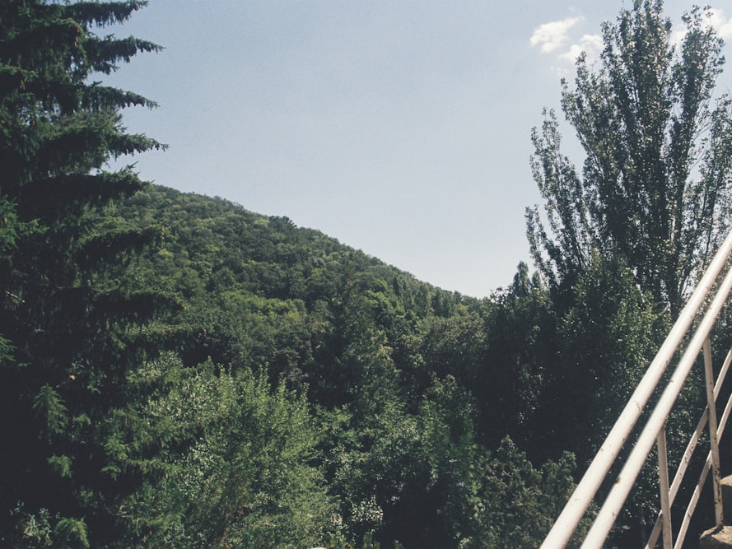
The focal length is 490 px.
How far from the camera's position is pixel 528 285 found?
15279 mm

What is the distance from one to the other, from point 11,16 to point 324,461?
2106 cm

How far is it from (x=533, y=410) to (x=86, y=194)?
11.8 metres

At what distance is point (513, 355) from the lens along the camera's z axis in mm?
14630

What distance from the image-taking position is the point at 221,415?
11175 millimetres

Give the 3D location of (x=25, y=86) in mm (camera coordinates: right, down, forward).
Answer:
(-5195, -2881, 7589)

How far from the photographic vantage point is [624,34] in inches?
463

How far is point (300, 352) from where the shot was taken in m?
42.2

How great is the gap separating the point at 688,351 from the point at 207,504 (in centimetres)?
1430

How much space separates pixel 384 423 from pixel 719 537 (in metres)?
22.8

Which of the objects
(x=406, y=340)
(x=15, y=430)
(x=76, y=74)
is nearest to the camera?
(x=15, y=430)

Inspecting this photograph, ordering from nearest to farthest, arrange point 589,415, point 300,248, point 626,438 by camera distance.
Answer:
1. point 626,438
2. point 589,415
3. point 300,248

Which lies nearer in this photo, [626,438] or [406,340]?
[626,438]

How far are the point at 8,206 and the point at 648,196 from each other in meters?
11.9

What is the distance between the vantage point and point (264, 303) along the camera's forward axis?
60.3 m

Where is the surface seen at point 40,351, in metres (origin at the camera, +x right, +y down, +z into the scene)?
(-5.13, 1.21, 7.83)

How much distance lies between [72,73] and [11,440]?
6.63m

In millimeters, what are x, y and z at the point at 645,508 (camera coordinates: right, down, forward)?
(5915, 4955, 10336)

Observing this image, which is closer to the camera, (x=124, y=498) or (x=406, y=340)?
(x=124, y=498)

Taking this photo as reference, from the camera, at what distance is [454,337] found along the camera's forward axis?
37320 millimetres

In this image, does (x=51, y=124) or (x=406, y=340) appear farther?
(x=406, y=340)

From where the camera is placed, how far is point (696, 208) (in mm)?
10649

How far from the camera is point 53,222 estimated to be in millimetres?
8130
